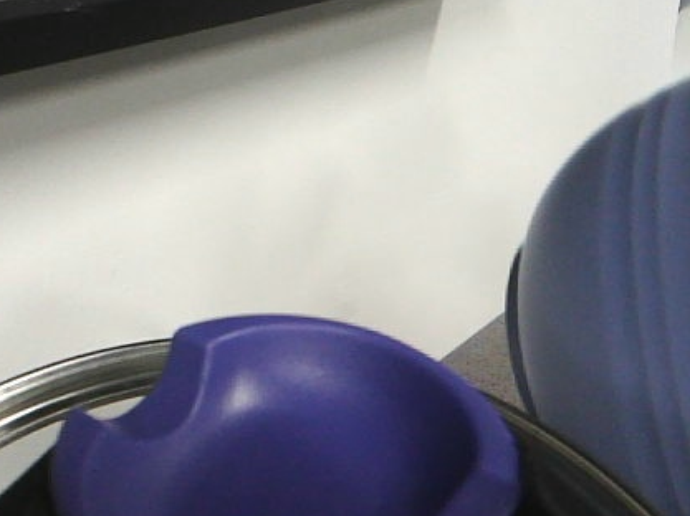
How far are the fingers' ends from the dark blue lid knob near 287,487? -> about 0.4 in
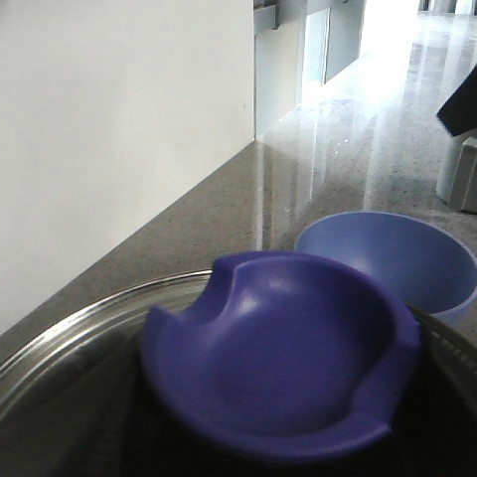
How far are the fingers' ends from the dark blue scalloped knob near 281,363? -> about 0.5 in
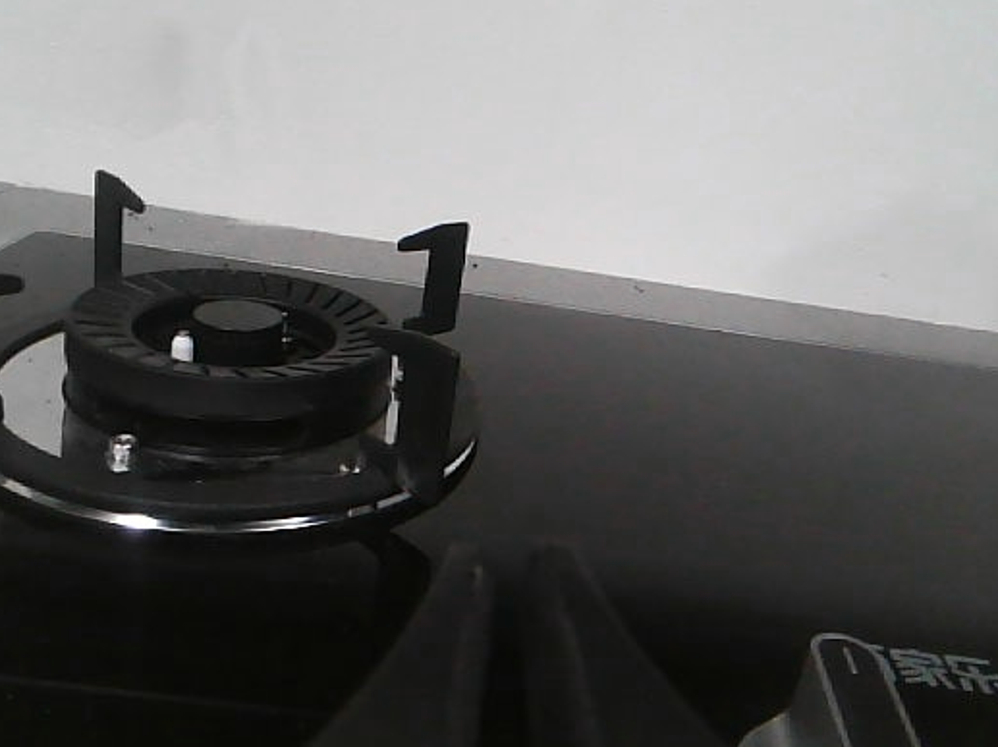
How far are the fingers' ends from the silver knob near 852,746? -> about 3.7 in
